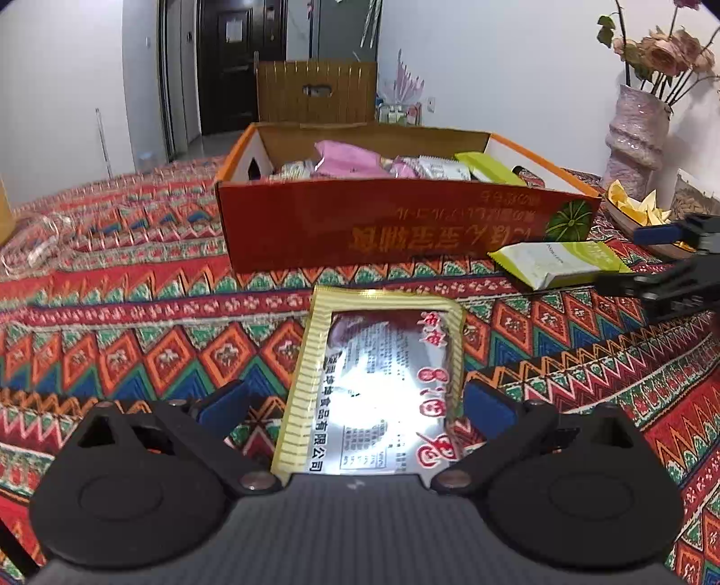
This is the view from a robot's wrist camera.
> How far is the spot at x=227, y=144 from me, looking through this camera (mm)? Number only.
3368
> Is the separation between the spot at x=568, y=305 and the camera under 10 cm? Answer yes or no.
no
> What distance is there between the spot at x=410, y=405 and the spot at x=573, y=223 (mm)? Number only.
233
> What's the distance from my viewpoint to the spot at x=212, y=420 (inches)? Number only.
3.9
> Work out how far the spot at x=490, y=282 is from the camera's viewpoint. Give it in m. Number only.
0.239
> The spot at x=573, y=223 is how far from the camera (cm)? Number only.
25.3
